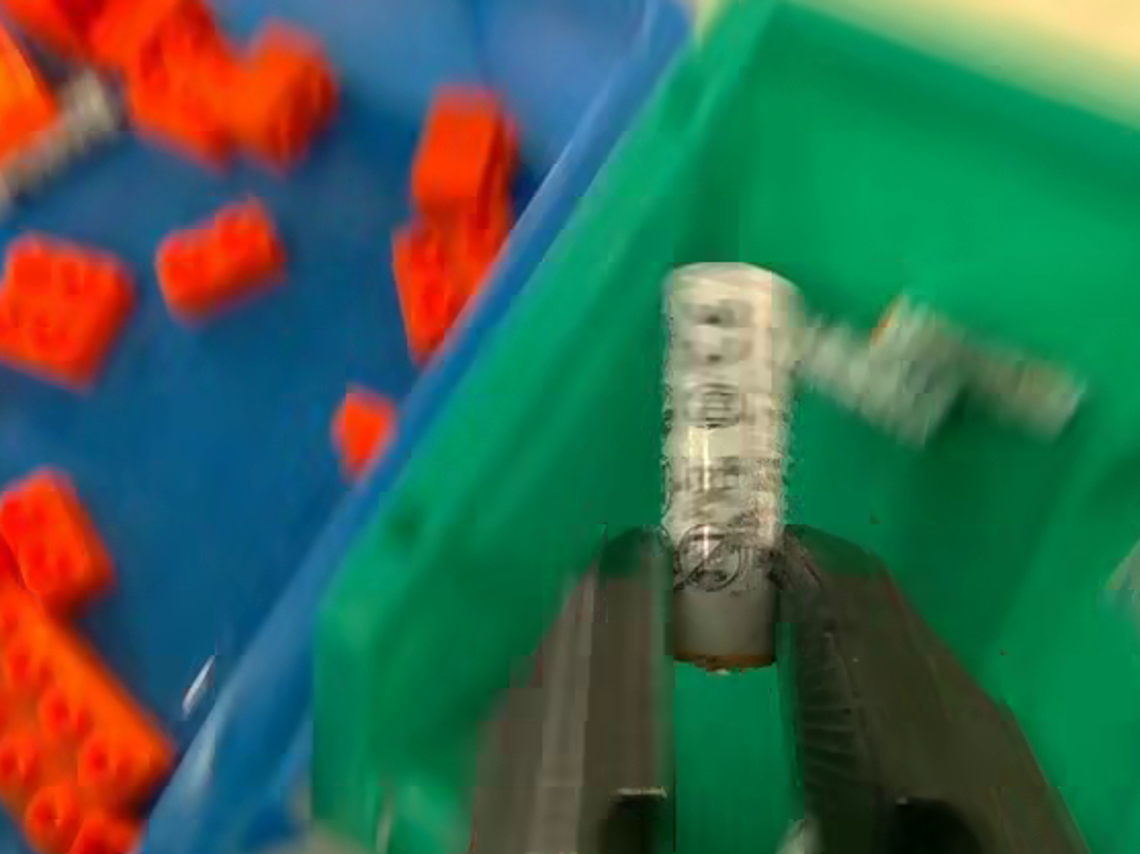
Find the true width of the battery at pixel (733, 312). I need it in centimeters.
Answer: 1.5
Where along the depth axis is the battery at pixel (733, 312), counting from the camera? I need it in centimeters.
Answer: 10.4
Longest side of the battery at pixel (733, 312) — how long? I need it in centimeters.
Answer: 5.2
